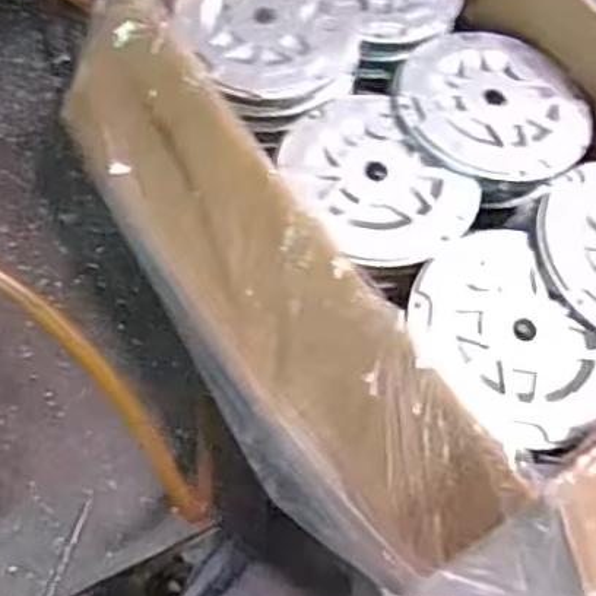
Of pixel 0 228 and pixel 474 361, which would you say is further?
pixel 0 228

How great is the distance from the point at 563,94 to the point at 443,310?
203 millimetres

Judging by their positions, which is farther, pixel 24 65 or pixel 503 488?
pixel 24 65

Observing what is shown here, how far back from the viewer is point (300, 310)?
0.50 m

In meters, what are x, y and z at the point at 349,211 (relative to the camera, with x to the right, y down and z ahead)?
(0.035, -0.059, 0.554)

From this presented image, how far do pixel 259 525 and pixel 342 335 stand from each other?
0.734ft

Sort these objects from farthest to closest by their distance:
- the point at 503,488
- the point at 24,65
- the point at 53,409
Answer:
1. the point at 24,65
2. the point at 53,409
3. the point at 503,488

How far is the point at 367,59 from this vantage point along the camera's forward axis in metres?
0.59

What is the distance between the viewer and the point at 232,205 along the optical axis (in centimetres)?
51.9

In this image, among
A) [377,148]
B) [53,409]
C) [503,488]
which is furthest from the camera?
[53,409]

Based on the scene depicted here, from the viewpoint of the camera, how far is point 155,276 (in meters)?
0.58

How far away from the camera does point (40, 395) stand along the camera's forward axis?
2.200 ft

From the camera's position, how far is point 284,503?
0.55 metres

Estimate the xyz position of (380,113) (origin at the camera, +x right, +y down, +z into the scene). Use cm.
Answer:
(5.9, -13.3, 58.5)

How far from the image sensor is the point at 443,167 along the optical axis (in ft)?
1.86

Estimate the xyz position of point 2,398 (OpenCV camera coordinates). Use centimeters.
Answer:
(-24.5, 8.3, 66.6)

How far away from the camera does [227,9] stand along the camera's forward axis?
1.930 feet

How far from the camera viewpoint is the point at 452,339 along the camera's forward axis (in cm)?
51.6

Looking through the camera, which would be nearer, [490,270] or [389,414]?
[389,414]

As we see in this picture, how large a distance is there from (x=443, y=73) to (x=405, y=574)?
34.4 cm

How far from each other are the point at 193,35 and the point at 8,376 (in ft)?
1.05

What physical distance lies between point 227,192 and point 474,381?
19.1 centimetres

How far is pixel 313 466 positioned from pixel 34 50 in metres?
0.52
